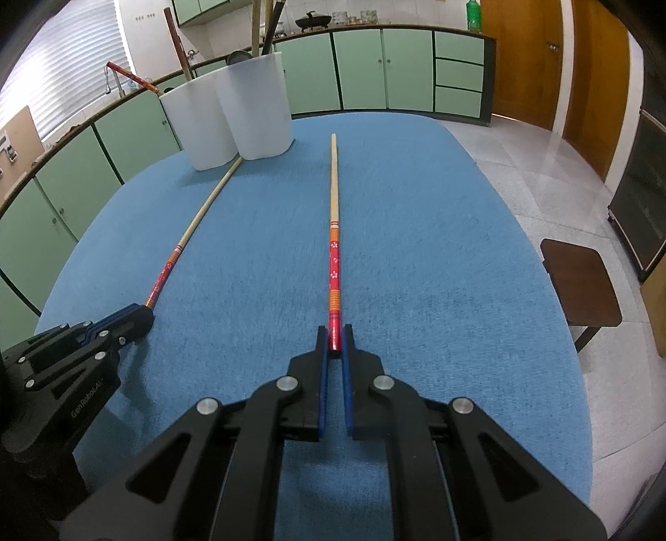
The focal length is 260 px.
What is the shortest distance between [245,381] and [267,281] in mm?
62

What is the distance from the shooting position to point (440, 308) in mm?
125

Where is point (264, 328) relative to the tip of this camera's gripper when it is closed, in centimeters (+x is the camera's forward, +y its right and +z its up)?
(0.3, -3.9, 0.6)

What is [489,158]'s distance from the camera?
1.169 m

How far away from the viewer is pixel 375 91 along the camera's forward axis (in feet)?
5.111

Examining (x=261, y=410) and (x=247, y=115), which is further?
(x=247, y=115)

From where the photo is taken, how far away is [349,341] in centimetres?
10.4

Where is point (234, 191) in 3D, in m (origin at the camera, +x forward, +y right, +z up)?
(0.228, -0.097, 0.079)

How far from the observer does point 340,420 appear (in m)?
0.098

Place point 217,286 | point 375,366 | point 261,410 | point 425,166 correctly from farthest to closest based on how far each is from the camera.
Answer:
point 425,166 > point 217,286 > point 375,366 > point 261,410

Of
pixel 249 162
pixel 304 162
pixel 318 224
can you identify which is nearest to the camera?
pixel 318 224

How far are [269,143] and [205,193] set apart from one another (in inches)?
3.52

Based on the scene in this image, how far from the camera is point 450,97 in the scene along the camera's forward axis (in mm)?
1414

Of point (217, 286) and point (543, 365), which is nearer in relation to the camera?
point (543, 365)

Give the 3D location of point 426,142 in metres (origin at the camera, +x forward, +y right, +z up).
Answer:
(0.250, 0.105, 0.148)

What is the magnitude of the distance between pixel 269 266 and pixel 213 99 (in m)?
0.212

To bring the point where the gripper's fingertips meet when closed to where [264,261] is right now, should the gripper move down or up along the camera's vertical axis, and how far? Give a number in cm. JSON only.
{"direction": "up", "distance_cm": 4.4}

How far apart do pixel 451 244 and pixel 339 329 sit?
0.091 meters

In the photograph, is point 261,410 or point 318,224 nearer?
point 261,410

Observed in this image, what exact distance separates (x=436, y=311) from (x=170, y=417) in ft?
0.511

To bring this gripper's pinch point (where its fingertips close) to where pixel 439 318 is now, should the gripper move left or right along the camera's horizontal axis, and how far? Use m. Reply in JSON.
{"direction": "right", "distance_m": 0.053}

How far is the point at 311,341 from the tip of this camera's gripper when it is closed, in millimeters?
13

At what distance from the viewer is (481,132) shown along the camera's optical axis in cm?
142.9

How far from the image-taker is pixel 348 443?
91 mm

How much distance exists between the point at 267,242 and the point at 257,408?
0.130m

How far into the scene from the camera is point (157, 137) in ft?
3.691

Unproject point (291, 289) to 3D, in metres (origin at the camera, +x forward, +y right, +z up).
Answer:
(0.146, -0.024, -0.010)
